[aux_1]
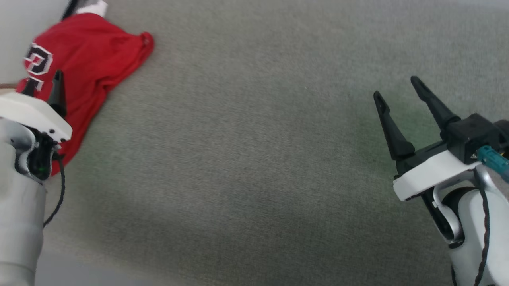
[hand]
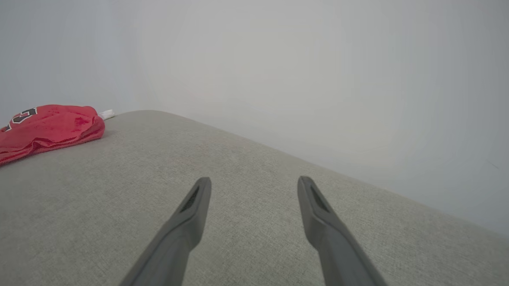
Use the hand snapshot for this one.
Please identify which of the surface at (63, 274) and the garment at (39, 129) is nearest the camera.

the surface at (63, 274)

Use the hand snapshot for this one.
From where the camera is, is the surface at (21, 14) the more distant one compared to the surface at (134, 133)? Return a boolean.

true

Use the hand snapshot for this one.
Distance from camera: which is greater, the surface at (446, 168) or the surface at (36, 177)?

the surface at (446, 168)

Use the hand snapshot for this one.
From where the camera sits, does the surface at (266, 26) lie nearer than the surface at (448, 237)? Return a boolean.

false

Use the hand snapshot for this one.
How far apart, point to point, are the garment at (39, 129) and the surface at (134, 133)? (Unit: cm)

17.1 centimetres

